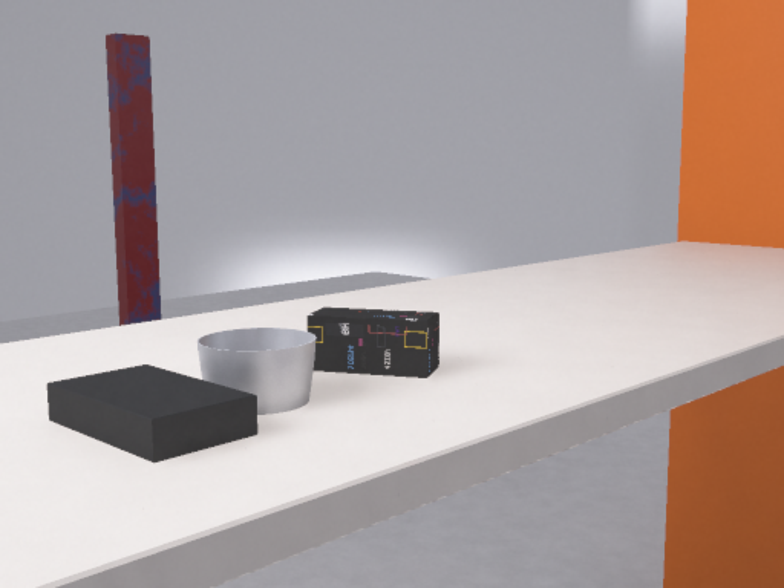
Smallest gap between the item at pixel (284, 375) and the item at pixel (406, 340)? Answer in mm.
54 millimeters

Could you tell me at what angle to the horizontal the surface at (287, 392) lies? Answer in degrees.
82 degrees

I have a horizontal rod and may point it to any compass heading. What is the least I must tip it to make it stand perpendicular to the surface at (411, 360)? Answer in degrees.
0 degrees

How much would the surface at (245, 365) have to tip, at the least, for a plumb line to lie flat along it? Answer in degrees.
6 degrees

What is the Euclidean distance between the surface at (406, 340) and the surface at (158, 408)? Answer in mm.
233 millimeters

